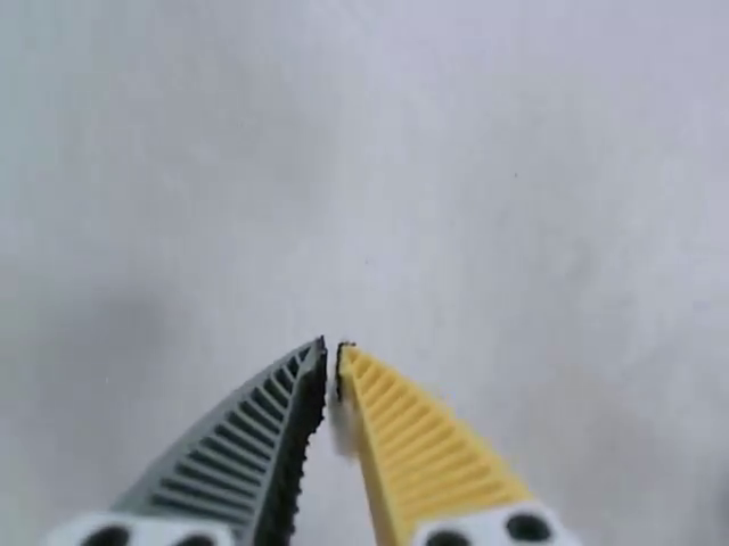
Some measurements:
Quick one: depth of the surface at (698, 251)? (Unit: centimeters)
Its depth is about 20.2 centimeters.
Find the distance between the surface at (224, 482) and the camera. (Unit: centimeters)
Approximately 8.5 centimeters.
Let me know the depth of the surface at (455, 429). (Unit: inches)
Looks like 4.0 inches.
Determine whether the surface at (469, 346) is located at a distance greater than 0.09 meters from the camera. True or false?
True.
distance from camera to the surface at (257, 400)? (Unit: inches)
4.3 inches, roughly.
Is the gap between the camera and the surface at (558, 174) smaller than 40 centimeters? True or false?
True.
